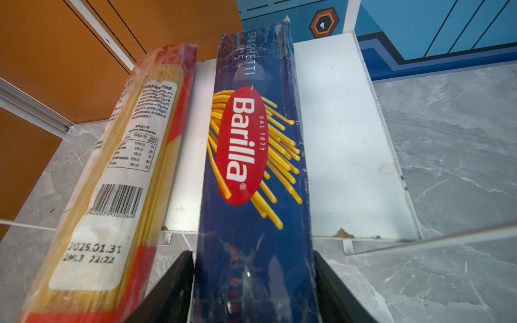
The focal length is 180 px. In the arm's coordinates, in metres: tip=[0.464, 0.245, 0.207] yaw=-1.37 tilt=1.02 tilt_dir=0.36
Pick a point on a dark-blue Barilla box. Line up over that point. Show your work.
Dark-blue Barilla box: pixel (252, 156)
Going straight down, the gripper lands at: (250, 259)
Offset right in the image ~ 0.005 m
Offset up in the image ~ 0.049 m
Image right, in the arm's axes = (cos(yaw), sin(yaw)) = (cos(-1.37), sin(-1.37)) = (0.199, -0.980)
Image up, in the arm's axes = (-sin(yaw), cos(yaw)) = (0.980, 0.199)
Move = offset right * image right + offset up * image up = 0.005 * (0.199, -0.980) + 0.049 * (0.980, 0.199) = (0.049, 0.005) m
New position = tip + move = (0.464, 0.245) + (0.049, 0.005) = (0.513, 0.250) m
Distance to move = sqrt(0.049**2 + 0.005**2) = 0.049 m
Lined up to begin with (within 0.02 m)? 0.049 >= 0.02, so no
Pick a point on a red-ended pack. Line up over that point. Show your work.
Red-ended pack: pixel (133, 156)
Going straight down, the gripper lands at: (250, 259)
Offset right in the image ~ -0.089 m
Offset up in the image ~ 0.067 m
Image right, in the arm's axes = (cos(yaw), sin(yaw)) = (cos(-1.37), sin(-1.37)) = (0.199, -0.980)
Image up, in the arm's axes = (-sin(yaw), cos(yaw)) = (0.980, 0.199)
Move = offset right * image right + offset up * image up = -0.089 * (0.199, -0.980) + 0.067 * (0.980, 0.199) = (0.048, 0.101) m
New position = tip + move = (0.464, 0.245) + (0.048, 0.101) = (0.512, 0.346) m
Distance to move = sqrt(0.048**2 + 0.101**2) = 0.112 m
Lined up to begin with (within 0.02 m)? 0.112 >= 0.02, so no
